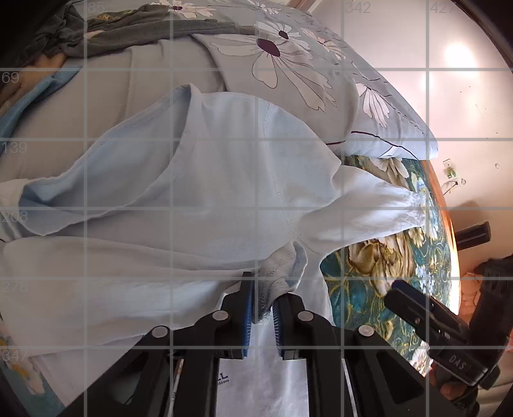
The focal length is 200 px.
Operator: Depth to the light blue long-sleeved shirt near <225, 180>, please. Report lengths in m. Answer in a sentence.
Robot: That's 0.151 m.
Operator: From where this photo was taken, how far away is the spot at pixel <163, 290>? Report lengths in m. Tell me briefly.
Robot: 0.112 m.
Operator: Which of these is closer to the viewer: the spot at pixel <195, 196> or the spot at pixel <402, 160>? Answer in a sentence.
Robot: That would be the spot at pixel <195, 196>.
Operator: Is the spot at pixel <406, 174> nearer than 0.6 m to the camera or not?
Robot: yes
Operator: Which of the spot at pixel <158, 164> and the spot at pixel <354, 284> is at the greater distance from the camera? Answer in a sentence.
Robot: The spot at pixel <354, 284> is the more distant one.
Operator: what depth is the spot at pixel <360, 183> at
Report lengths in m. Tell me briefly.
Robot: 0.234 m from the camera.
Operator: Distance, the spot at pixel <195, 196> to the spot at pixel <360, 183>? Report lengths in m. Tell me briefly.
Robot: Straight line: 0.208 m.
